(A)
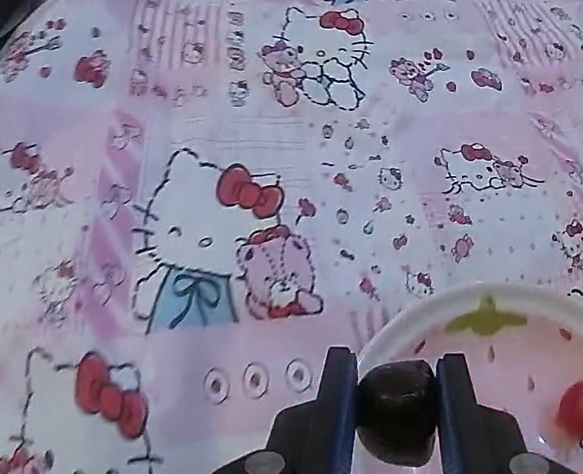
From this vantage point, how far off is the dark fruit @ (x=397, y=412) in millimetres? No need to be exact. 107 mm
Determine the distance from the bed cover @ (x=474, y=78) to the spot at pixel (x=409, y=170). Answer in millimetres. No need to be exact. 127 mm
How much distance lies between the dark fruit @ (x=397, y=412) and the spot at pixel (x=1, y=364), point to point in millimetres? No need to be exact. 239 mm
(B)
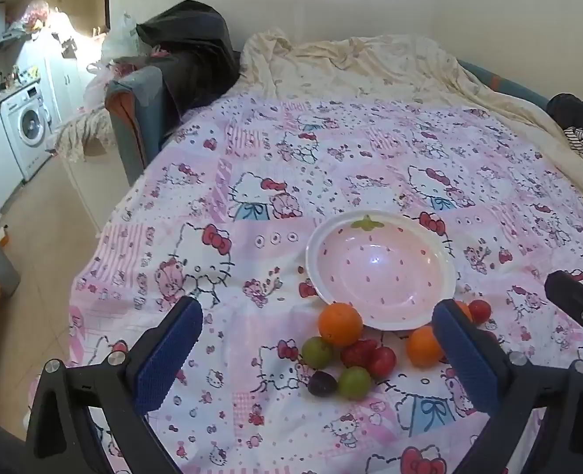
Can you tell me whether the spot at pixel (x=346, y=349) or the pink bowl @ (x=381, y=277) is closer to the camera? the spot at pixel (x=346, y=349)
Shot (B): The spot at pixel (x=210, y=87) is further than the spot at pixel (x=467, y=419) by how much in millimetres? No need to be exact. 814 mm
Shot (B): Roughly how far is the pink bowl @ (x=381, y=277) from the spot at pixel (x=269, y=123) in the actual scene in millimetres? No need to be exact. 484 mm
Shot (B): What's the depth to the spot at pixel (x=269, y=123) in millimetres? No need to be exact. 638 mm
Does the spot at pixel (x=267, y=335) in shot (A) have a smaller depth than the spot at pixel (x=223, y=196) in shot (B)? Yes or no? yes
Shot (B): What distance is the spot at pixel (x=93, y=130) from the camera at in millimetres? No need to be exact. 568 mm
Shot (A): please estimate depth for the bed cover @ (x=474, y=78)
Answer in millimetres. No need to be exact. 403 mm
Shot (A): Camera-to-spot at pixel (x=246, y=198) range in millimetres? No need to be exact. 330 mm
